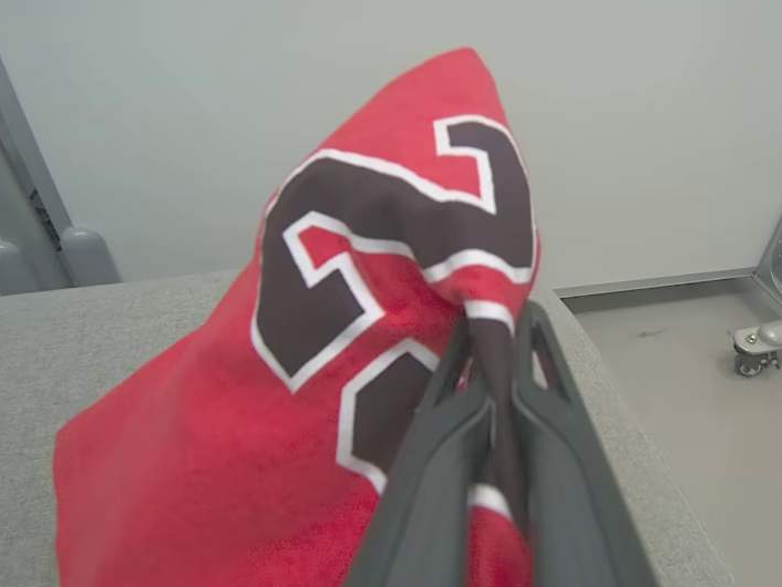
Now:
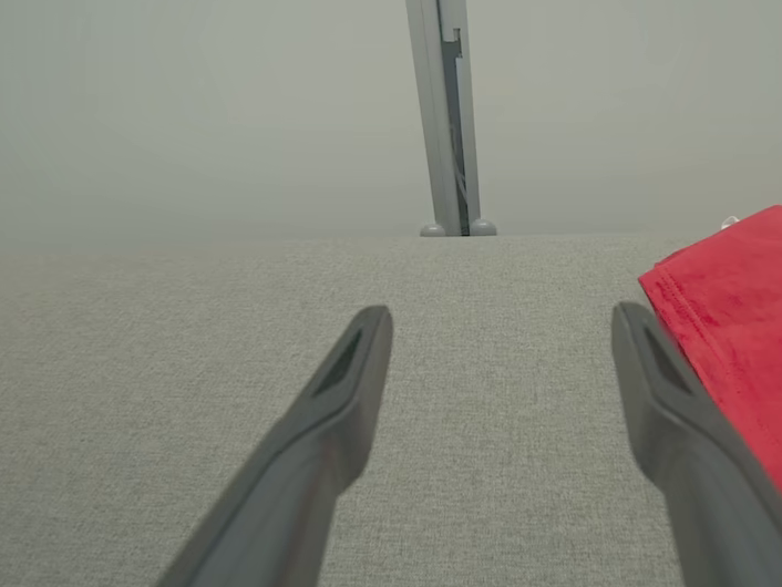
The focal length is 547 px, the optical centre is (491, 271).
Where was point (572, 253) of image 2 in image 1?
[68, 344]
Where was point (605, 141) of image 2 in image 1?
[240, 114]
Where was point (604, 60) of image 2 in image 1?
[210, 3]
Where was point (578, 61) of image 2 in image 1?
[172, 3]
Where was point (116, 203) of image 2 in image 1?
out of view
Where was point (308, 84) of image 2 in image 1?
out of view
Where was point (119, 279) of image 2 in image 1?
out of view
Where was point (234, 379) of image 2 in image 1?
out of view
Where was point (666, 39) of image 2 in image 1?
out of view
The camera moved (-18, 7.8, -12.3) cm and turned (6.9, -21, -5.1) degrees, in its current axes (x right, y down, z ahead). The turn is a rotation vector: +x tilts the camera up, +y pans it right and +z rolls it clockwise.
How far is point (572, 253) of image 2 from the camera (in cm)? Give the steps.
In image 1: (68, 344)
Lens distortion: small
With the camera's turn undone = (68, 344) rotated by (-6.9, 21, 5.1) degrees = (316, 370)
Parallax in x = 316 − 572 = -256 px
Pixels from centre = 316 − 491 = -175 px
Depth = (focal length × move right − pixels from centre × move ahead) ÷ parallax = (547 × (-18) − (-175) × (-12.3)) ÷ (-256) = (-9846 − 2152.5) ÷ (-256) = -11998.5 ÷ (-256) = 46.9 cm
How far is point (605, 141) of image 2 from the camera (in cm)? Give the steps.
In image 1: (240, 114)
Lens distortion: small
With the camera's turn undone = (240, 114) rotated by (-6.9, 21, 5.1) degrees = (470, 183)
Parallax in x = 470 − 605 = -135 px
Pixels from centre = 470 − 491 = -21 px
Depth = (focal length × move right − pixels from centre × move ahead) ÷ parallax = (547 × (-18) − (-21) × (-12.3)) ÷ (-135) = (-9846 − 258.3) ÷ (-135) = -10104.3 ÷ (-135) = 74.8 cm
